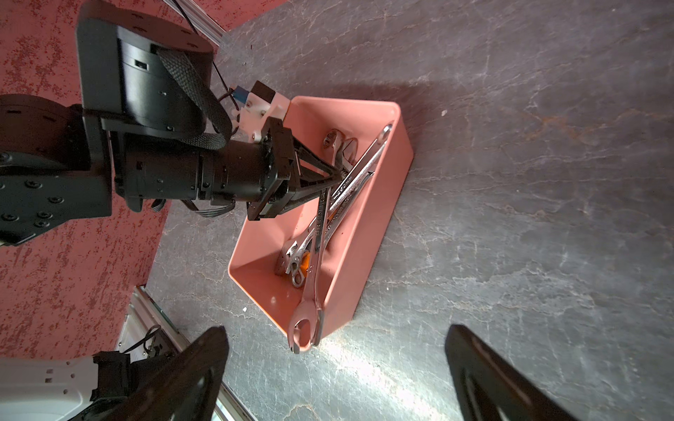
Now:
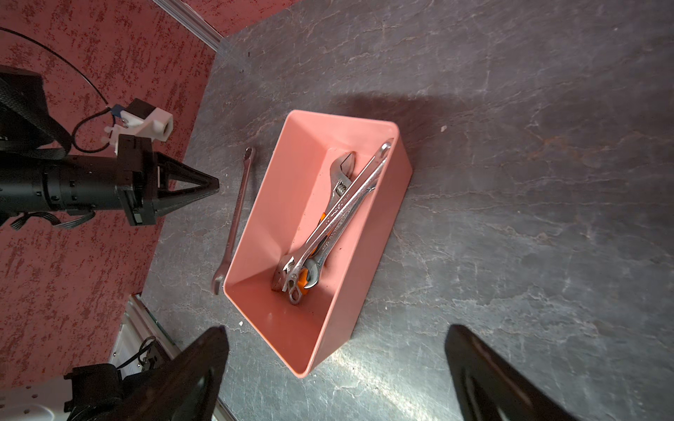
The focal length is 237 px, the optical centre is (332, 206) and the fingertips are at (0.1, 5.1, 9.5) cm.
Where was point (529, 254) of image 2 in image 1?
[528, 231]
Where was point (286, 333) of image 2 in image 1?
[289, 315]
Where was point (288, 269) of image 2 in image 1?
[291, 252]
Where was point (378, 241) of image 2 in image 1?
[379, 224]
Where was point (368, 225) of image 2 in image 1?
[368, 207]
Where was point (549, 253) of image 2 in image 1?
[548, 229]
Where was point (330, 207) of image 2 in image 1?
[331, 192]
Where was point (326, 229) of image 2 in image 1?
[328, 213]
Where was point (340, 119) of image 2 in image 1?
[343, 103]
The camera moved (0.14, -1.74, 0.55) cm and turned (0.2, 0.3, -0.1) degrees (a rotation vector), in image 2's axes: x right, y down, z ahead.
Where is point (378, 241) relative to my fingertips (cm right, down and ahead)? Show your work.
Match in image 1: (379, 224)
Lens distortion: small
Without the rotation = (379, 224) rotated by (-0.2, -0.3, 0.1) degrees = (378, 225)
Parallax in y = 225 − 241 = -16 px
Pixels from centre = 225 − 206 = 19 px
Depth = (focal length × move down − pixels from centre × move ahead) ÷ parallax = (237 × (-1.74) − 19 × 0.55) ÷ (-16) = (-412.38 − 10.45) ÷ (-16) = -422.83 ÷ (-16) = 26.4 cm
Right of the camera ≈ 5.2 cm
Down from the camera ≈ 3.6 cm
Offset = (right, down, depth) − fingertips = (5.2, 3.6, 26.4) − (0.1, 5.1, 9.5) = (5.1, -1.5, 16.9) cm
Would the fingertips close on that exact spot? no
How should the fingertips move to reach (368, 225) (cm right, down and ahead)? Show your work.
Match in image 1: (368, 207)
Lens distortion: small, but non-square pixels can throw off triangulation
Estimated depth ≈ 22.0 cm
Right of the camera ≈ 3.3 cm
Down from the camera ≈ 1.6 cm
Offset = (right, down, depth) − fingertips = (3.3, 1.6, 22.0) − (0.1, 5.1, 9.5) = (3.2, -3.5, 12.5) cm
Would the fingertips close on that exact spot? no
